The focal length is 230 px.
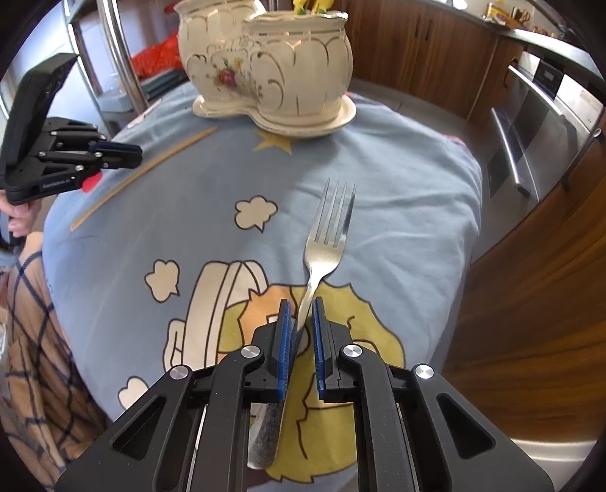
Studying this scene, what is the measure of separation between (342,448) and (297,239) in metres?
0.13

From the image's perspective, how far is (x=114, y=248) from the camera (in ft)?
0.48

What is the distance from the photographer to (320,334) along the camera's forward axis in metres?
0.09

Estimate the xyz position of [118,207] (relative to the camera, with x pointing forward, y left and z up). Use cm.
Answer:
(16.7, 17.5, 4.1)

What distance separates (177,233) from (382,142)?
194 mm

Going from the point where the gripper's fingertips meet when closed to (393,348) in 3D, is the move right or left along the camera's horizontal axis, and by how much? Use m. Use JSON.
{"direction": "right", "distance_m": 0.048}

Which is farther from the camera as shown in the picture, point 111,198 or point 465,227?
point 111,198

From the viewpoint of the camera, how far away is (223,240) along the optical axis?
15.0 centimetres

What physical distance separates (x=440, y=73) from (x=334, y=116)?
1339 millimetres

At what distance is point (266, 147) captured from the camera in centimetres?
19.4

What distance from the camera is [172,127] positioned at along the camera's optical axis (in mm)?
216

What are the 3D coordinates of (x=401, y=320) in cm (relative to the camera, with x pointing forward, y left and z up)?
(12.2, -5.6, -4.0)

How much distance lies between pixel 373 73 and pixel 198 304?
1.56 m

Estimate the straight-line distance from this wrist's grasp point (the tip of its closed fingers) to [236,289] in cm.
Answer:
4.4

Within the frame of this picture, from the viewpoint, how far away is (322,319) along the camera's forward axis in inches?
3.87

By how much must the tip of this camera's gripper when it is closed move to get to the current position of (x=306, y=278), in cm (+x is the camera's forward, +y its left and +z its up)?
(0.7, 0.0, 2.0)

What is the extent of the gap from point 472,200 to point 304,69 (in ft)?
0.57

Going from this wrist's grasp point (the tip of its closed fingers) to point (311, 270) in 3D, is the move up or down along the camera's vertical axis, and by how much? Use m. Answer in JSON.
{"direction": "up", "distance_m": 0.025}

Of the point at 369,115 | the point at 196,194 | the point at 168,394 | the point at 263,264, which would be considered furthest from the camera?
the point at 369,115

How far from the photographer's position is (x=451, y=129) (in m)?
1.07

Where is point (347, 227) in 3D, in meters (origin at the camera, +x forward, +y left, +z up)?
(0.152, -0.029, 0.015)

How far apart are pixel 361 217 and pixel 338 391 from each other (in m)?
0.12

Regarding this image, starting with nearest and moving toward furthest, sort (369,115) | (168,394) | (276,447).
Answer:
(168,394) → (276,447) → (369,115)

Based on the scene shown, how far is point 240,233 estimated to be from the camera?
0.15m

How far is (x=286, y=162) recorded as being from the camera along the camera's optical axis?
18.4 centimetres

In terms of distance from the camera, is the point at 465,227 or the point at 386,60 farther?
the point at 386,60

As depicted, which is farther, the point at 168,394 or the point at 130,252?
the point at 130,252
